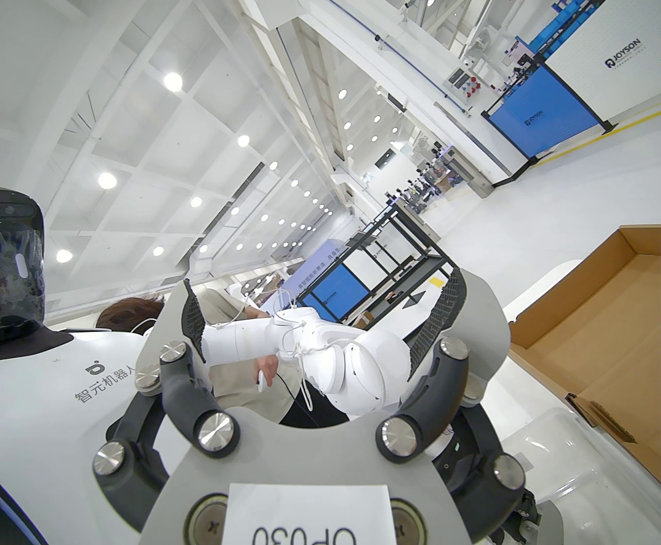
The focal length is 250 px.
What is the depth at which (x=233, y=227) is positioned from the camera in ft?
17.46

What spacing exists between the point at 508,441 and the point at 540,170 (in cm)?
401.9

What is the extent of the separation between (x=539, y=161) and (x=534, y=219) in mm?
1880

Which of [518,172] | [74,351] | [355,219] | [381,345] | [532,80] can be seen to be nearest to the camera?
[381,345]

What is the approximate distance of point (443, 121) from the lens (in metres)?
3.35

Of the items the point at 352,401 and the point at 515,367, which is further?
the point at 515,367

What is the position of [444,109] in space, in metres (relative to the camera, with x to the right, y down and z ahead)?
(1.761, -2.375, 3.311)

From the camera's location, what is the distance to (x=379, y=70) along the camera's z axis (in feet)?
10.44

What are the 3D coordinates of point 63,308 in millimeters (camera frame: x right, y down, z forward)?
(-3860, 432, 3670)

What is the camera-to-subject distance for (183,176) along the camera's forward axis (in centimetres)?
369.1

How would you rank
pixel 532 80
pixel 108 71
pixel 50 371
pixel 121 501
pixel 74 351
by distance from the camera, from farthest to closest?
pixel 532 80 → pixel 108 71 → pixel 74 351 → pixel 50 371 → pixel 121 501

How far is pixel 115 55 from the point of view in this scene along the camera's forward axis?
2107 mm

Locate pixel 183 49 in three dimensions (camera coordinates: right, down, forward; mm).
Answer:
(-1466, -2500, 2509)

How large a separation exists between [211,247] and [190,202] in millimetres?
1357

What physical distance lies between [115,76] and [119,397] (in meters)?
3.35

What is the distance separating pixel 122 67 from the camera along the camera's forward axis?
221.8 cm

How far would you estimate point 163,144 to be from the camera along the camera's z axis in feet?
10.28

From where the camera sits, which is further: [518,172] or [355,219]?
[355,219]

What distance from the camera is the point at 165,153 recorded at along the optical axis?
3.24 meters

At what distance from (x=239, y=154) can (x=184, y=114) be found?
3.800 ft

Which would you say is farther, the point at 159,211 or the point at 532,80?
the point at 159,211

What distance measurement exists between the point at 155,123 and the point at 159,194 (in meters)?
1.06

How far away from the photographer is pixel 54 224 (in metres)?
2.82
